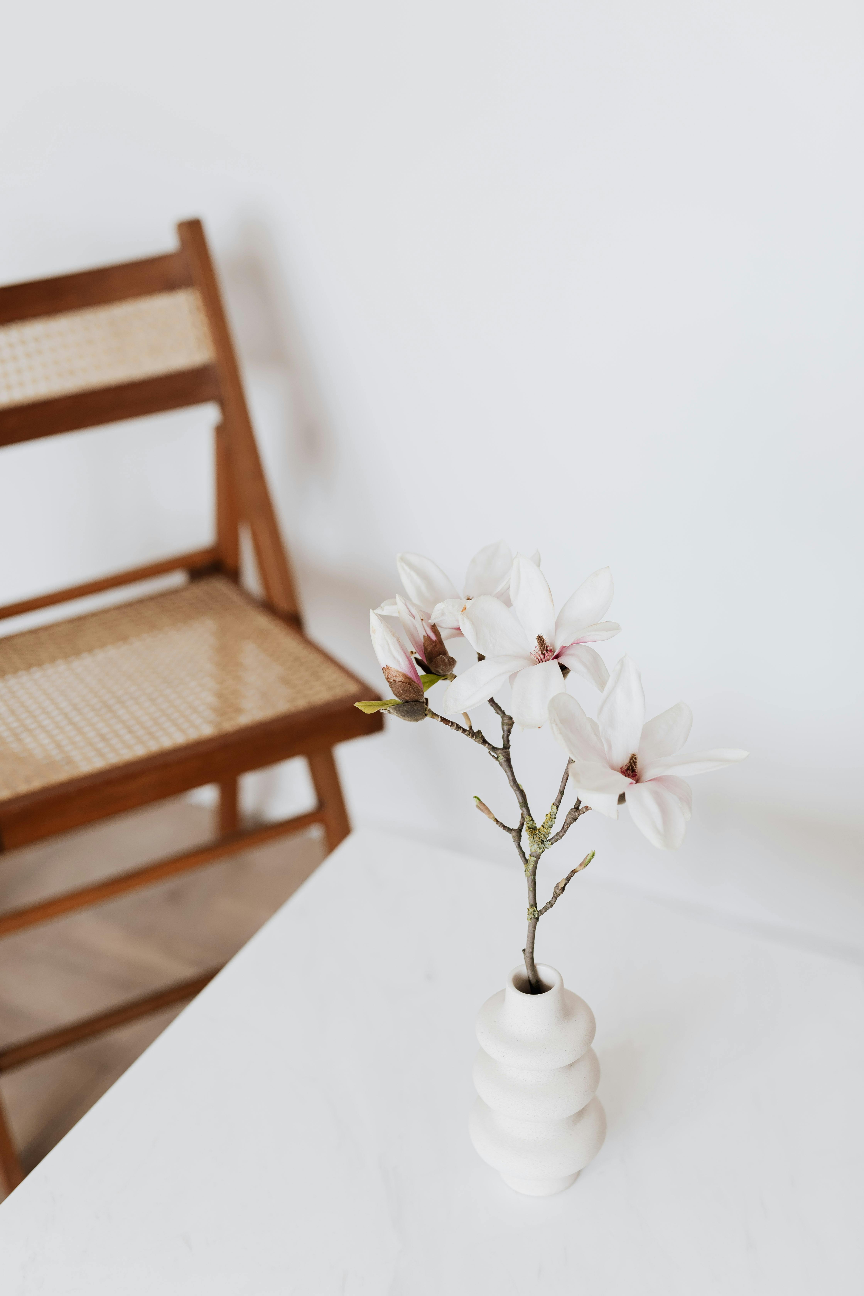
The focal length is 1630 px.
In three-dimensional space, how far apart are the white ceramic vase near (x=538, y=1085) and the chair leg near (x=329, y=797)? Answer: About 0.68 m
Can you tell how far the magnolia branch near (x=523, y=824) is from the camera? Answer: About 1.01 m
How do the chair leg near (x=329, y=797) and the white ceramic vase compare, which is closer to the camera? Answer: The white ceramic vase
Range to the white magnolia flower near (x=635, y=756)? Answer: About 0.94 m
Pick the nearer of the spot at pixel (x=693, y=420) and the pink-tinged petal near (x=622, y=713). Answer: The pink-tinged petal near (x=622, y=713)
